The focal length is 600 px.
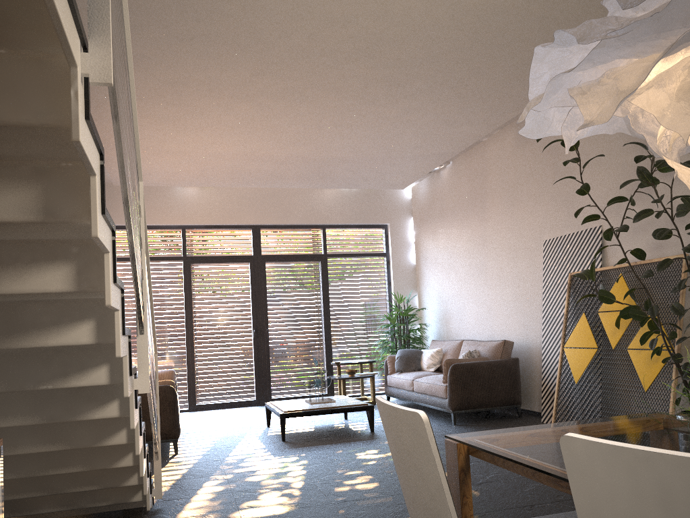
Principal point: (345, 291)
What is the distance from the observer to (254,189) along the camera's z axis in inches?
380

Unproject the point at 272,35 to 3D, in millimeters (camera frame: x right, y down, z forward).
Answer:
(-557, -1971, 4591)

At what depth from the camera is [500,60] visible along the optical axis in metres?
5.25

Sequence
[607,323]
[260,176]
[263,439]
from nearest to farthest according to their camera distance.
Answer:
1. [607,323]
2. [263,439]
3. [260,176]

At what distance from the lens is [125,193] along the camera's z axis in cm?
200

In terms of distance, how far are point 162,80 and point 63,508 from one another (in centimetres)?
358

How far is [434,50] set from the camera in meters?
5.00

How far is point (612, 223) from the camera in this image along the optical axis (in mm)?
5705

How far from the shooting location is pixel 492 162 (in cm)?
778

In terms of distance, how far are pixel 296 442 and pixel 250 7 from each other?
4.06 meters

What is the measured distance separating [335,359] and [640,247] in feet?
18.5

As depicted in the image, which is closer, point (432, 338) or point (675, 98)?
point (675, 98)

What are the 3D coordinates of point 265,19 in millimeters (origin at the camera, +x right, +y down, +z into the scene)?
(-577, -1986, 4349)

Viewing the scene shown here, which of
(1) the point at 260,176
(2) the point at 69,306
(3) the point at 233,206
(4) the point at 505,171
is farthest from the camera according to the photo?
(3) the point at 233,206

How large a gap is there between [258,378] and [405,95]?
5.30 meters

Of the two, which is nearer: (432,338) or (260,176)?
(260,176)

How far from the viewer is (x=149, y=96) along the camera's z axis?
5.61 meters

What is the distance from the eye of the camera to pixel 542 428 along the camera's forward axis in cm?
230

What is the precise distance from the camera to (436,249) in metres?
9.51

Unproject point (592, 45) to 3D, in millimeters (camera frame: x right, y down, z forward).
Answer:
(687, -683, 1655)

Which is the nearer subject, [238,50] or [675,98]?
[675,98]

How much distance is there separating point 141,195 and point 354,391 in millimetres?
7613

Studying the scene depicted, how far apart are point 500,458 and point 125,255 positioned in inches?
326
